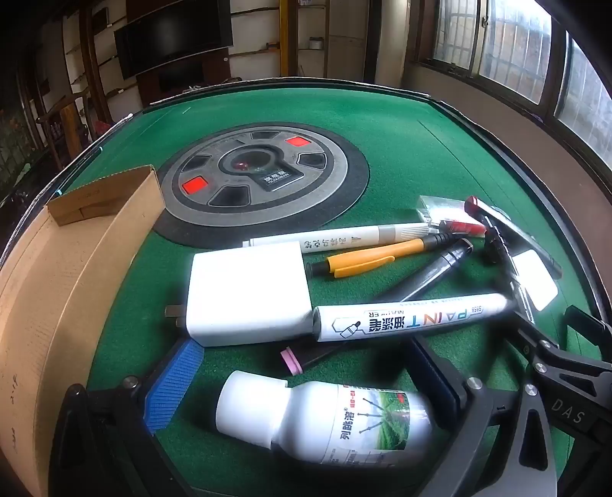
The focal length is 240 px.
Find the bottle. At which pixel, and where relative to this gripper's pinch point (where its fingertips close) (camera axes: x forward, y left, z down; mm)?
(321, 420), offset (-67, -6, 16)

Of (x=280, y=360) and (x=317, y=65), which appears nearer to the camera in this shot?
(x=280, y=360)

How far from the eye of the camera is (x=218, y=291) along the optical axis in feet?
0.32

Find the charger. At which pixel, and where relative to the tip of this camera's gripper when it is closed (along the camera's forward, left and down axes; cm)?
(248, 294), offset (-3.3, 2.3, -2.2)

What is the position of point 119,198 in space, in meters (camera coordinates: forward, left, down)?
(0.163, 0.169, -0.061)

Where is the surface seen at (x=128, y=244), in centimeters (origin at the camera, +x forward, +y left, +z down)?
(13.1, 12.1, -1.3)

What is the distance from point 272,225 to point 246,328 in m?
0.09

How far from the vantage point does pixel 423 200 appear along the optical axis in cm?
15.7

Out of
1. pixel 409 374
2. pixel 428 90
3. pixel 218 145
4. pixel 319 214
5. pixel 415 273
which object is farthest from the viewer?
pixel 428 90

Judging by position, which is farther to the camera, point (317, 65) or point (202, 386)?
point (317, 65)

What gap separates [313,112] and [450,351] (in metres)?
0.36

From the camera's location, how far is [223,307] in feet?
0.31

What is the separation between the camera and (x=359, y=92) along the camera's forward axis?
0.43 metres

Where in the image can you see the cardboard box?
[57,289]

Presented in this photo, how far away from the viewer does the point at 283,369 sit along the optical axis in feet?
0.34

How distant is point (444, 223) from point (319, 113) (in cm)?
27.2

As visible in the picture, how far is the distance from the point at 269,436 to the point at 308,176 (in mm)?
189

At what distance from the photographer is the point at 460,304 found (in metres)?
0.10

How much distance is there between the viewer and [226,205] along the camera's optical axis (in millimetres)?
172

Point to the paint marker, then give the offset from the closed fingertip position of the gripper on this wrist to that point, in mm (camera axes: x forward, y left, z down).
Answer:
[413,317], offset (-39, -48, -12)

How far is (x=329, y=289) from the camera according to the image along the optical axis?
0.13m
